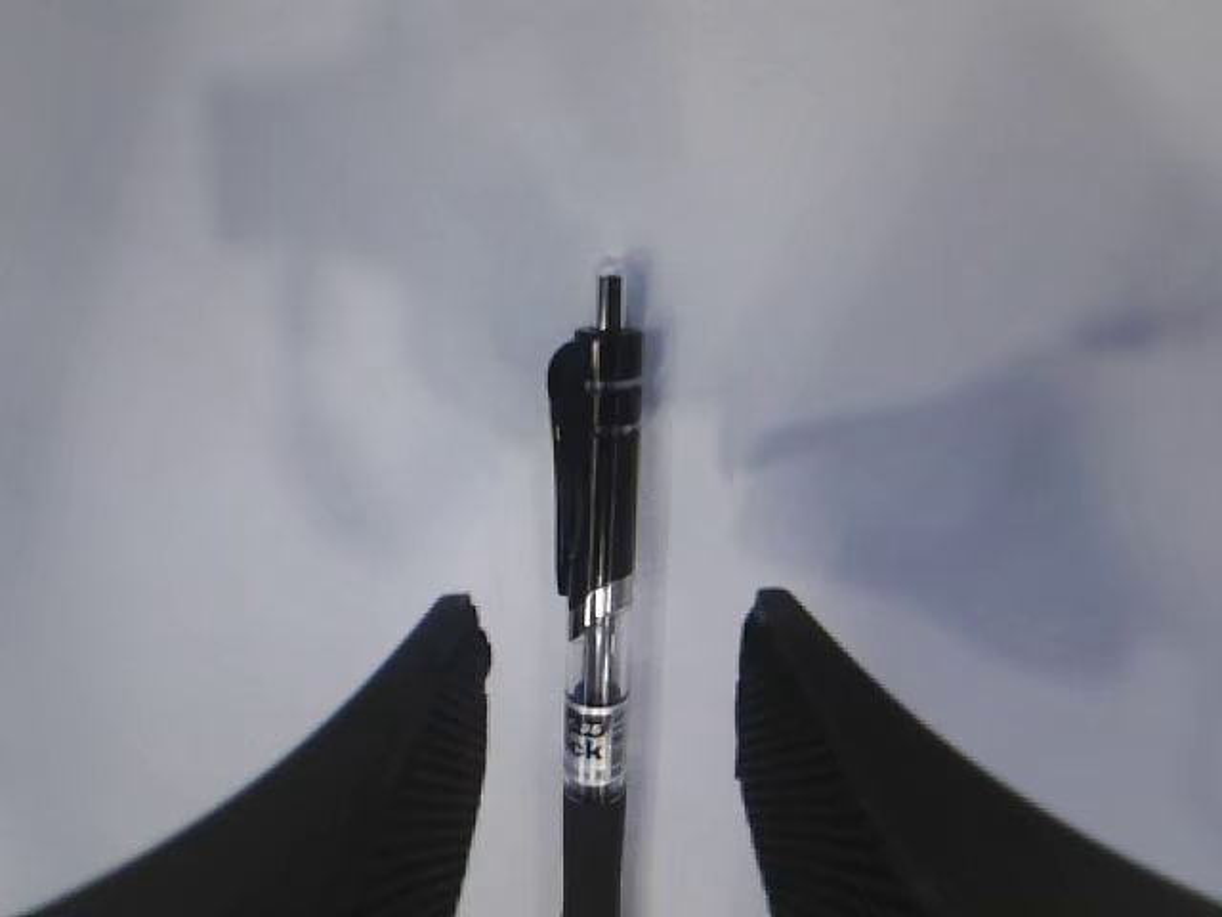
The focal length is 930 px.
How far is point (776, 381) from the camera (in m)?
0.156
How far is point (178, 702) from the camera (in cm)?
20.1
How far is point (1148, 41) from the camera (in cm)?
13.4
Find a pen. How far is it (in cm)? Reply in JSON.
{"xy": [596, 367], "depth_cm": 15.1}
